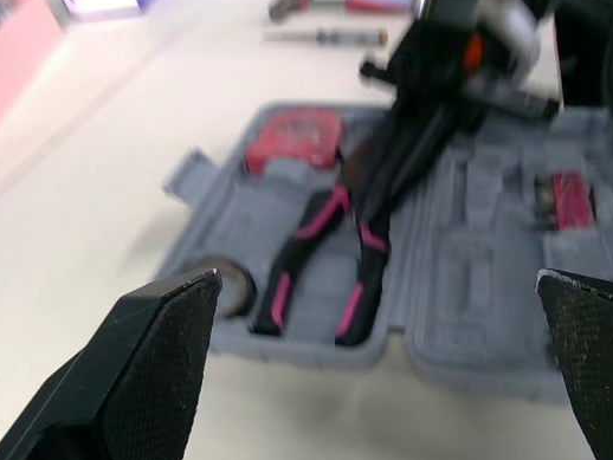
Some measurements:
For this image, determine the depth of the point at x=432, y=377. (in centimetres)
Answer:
19.6
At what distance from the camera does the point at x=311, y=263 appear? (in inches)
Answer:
9.8
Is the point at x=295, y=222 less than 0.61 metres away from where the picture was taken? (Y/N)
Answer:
Y
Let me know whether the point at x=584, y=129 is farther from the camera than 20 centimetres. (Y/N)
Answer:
Y
